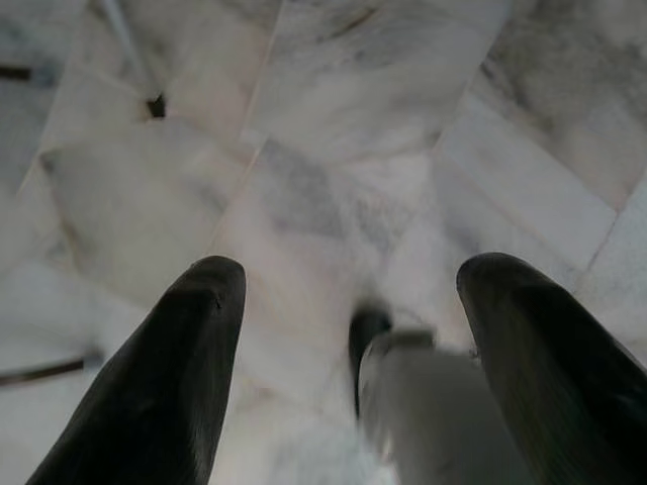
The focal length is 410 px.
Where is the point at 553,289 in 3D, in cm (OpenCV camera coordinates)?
(4.2, 0.9, 7.7)

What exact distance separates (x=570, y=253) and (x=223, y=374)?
0.705 metres

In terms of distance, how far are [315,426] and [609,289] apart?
519 millimetres

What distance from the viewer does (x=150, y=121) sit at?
66.0cm

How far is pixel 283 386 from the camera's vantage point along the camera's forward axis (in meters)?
0.652

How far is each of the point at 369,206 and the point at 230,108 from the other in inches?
10.80

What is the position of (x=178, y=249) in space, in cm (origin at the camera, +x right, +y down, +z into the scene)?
(-24.3, 1.0, 66.0)

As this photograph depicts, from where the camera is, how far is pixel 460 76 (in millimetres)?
656

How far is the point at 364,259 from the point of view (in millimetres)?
654

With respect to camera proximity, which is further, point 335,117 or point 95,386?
point 335,117

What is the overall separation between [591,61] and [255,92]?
0.543 metres

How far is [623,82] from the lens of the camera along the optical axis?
2.146 ft

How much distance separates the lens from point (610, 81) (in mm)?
654

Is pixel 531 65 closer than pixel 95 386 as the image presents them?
No

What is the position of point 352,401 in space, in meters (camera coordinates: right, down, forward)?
(0.037, 0.252, 0.650)

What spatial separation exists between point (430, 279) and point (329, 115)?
308 millimetres

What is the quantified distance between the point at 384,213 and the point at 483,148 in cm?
19.1

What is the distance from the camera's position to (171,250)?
2.165 ft

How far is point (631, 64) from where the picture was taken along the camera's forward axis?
654 mm

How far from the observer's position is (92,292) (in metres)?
0.658
